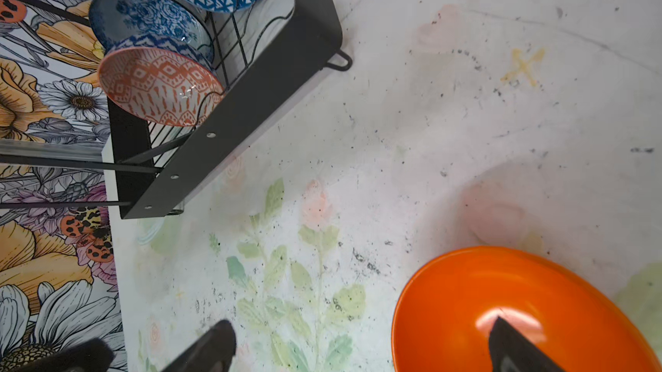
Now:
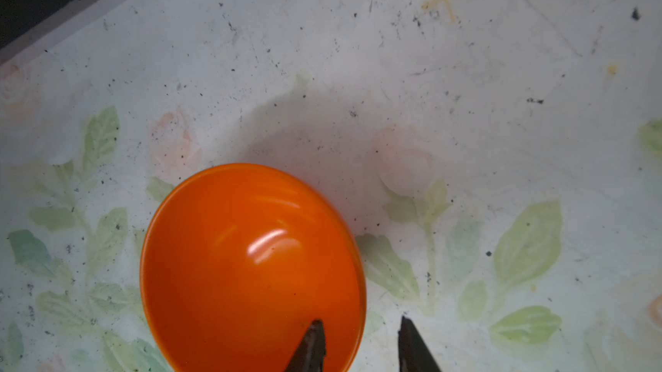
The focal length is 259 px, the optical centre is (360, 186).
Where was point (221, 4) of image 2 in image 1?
[344, 103]
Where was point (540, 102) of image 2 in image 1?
[649, 151]
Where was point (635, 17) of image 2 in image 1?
out of view
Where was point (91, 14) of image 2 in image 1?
[272, 121]
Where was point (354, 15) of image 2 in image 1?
[441, 95]
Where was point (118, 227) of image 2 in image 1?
[281, 258]
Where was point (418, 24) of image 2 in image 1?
[498, 94]
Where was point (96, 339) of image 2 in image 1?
[267, 337]
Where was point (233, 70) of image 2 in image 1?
[352, 147]
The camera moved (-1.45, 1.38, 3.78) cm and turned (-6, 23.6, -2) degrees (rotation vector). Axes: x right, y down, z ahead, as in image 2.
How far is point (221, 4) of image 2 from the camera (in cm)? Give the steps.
Match in image 1: (344, 103)
Lens distortion: small, but non-square pixels can throw off triangulation
Depth ≈ 17.0 cm
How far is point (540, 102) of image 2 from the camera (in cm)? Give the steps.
Match in image 1: (649, 151)
Lens distortion: small
Corrected for the turn = (649, 151) rotated by (6, -23.6, 2) degrees = (482, 142)
Shift in x = 482 - 540 = -58 px
Pixels from centre = 482 - 360 = 122 px
Depth = (focal length × move right - pixels from centre × move ahead) / shift = (259 × (-1.45) - 122 × 3.78) / (-58) = (-375.55 - 461.16) / (-58) = -836.71 / (-58) = 14.4 cm
